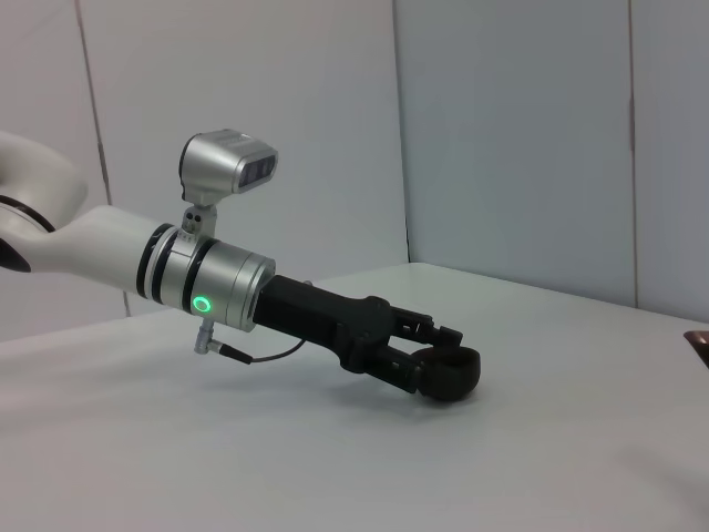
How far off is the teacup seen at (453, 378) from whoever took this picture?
46.5 centimeters.

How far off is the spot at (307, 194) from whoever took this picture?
89.7 centimeters.

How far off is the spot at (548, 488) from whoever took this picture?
35.5 centimeters.

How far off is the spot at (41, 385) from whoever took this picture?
59.1 centimeters.

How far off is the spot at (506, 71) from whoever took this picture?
76.3 centimeters.

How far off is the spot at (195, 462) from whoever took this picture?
41.9 centimeters.

